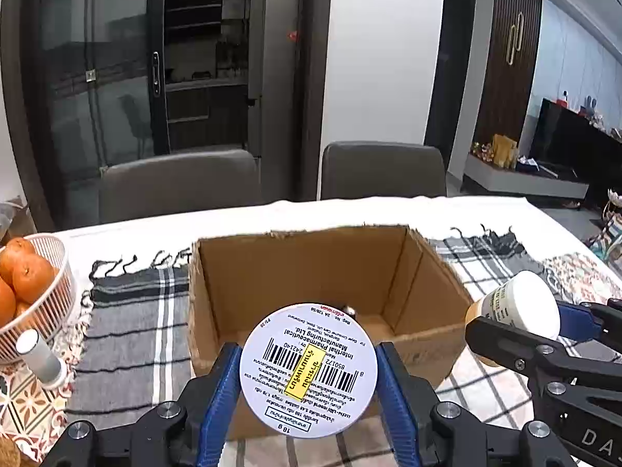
**Which way must the open cardboard box located at (431, 280) move to reach the checked cloth located at (130, 332), left or right?**
Left.

**Relative to where the small white bottle is in the frame, is the open cardboard box located at (431, 280) up or down?**
Up.

**Destination is the small white bottle. Moving the round tin located at (310, 371) there: closer to the camera or farther from the camera?**
Farther.

**Is the round tin located at (310, 371) less than 0.088 m wide from edge to edge?**
Yep.

**Horizontally in the photo, is the path from the round tin located at (310, 371) to the open cardboard box located at (431, 280) to the right or to the left?**
Right.

